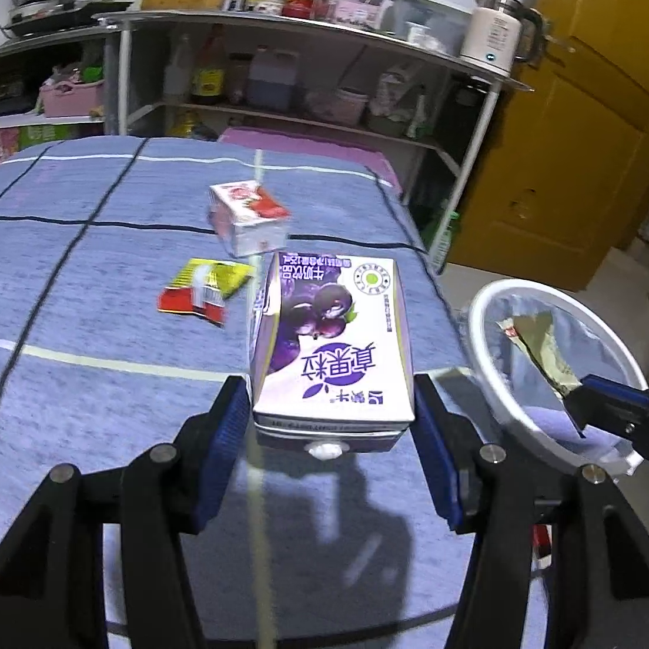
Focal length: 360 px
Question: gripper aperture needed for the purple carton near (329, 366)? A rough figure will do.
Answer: The purple carton near (329, 366): about 5 centimetres.

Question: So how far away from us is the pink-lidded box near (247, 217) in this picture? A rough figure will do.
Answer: 29 centimetres from the camera.

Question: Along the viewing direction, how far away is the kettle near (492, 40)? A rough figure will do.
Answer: The depth is 70 centimetres.

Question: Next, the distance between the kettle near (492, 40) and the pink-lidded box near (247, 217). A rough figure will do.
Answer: Around 86 centimetres.

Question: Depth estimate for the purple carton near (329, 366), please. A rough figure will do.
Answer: Approximately 11 centimetres.

